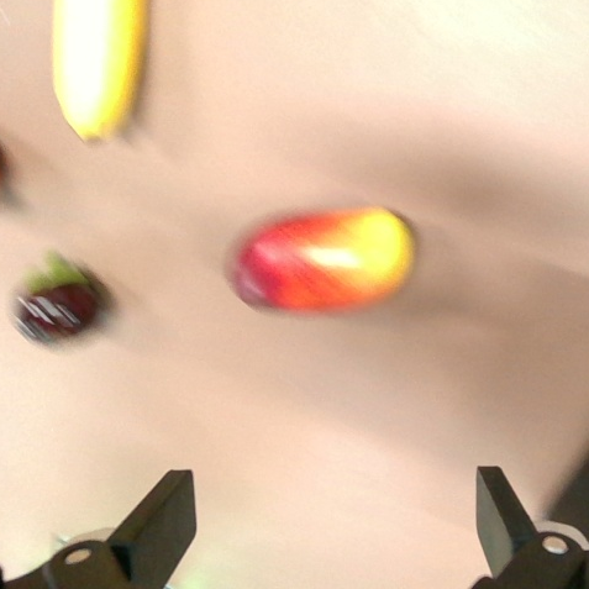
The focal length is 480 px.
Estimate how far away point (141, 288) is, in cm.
39.4
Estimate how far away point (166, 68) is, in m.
0.312
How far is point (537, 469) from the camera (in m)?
0.380
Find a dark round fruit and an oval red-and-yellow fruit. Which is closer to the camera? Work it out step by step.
Dark round fruit: pixel (56, 306), depth ≈ 36.1 cm
Oval red-and-yellow fruit: pixel (324, 258), depth ≈ 28.6 cm
Compare the depths: 28.6 < 36.1
Closer to the camera: oval red-and-yellow fruit
